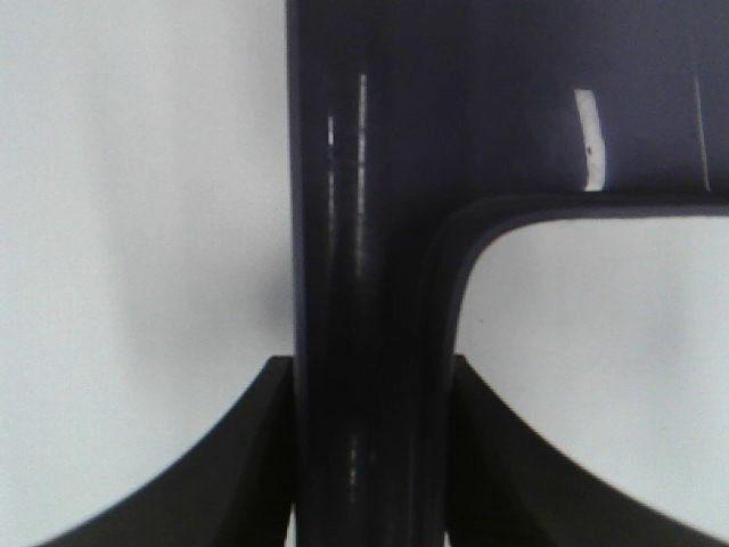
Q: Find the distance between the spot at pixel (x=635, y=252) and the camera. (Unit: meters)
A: 0.172m.
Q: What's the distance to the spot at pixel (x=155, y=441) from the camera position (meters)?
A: 0.177m.
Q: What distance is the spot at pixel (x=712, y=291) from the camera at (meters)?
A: 0.174m.
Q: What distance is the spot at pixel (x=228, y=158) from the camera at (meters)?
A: 0.160m.
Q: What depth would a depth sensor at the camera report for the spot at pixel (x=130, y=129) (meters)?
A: 0.157m.
